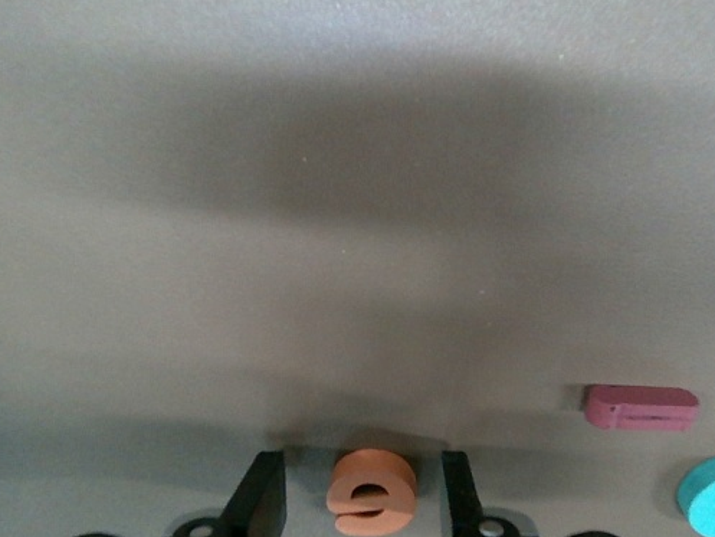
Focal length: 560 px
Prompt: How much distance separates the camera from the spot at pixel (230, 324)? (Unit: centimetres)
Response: ~14.3 centimetres

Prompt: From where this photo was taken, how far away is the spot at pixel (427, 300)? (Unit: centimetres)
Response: ~13.7 centimetres

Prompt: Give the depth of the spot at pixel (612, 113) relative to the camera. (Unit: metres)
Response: ~0.117 metres

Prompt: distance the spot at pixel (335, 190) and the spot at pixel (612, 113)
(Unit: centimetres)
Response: ~6.3 centimetres

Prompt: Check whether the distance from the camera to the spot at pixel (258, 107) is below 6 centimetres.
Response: No

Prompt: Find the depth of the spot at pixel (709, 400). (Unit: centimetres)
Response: ~14.3 centimetres

